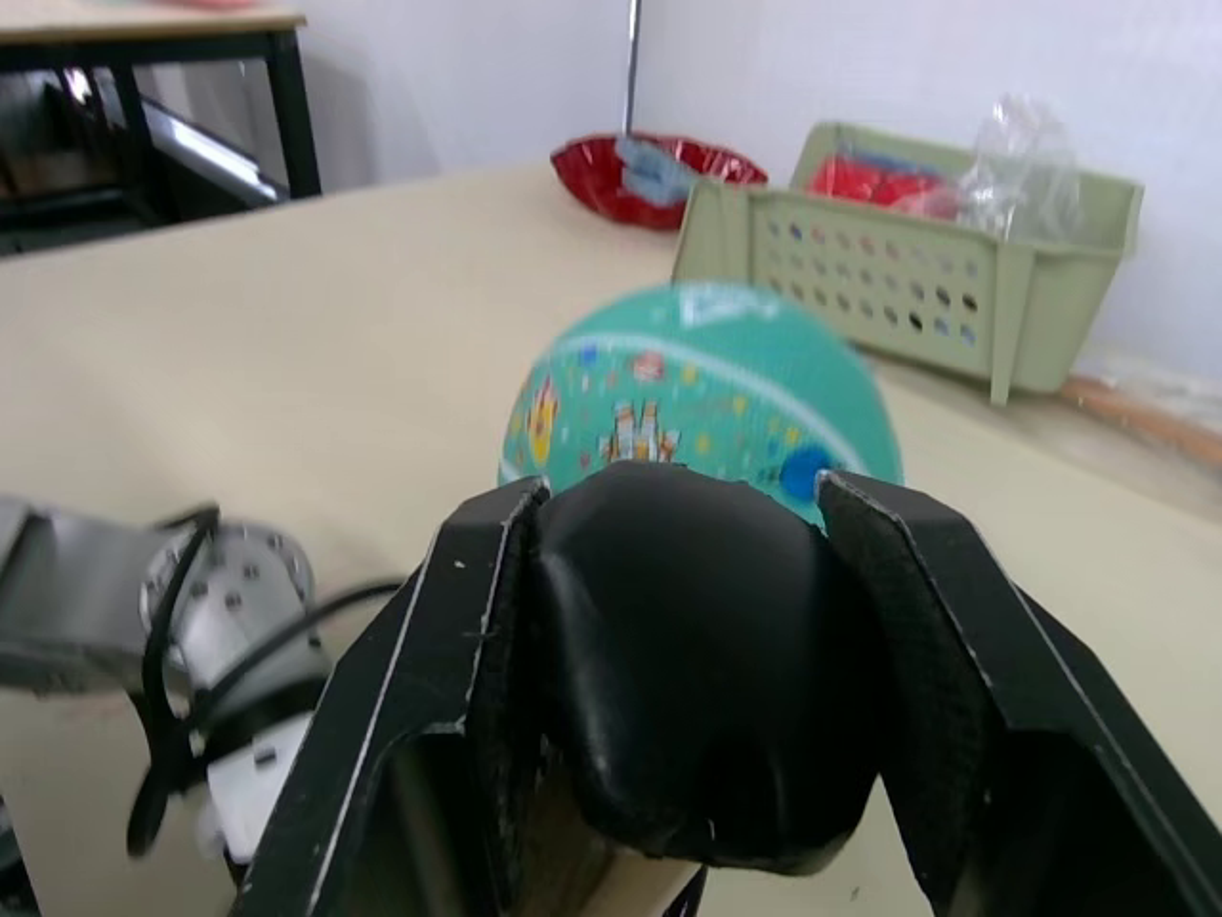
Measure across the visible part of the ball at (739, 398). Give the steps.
Actual span ≈ 14.7 cm
Edges: (530, 373), (886, 417)
Apparent span = √((886 - 530)² + (417 - 373)²) = 359 px
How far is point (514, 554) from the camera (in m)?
0.07
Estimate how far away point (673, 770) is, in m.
0.06
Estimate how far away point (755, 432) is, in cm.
26.7
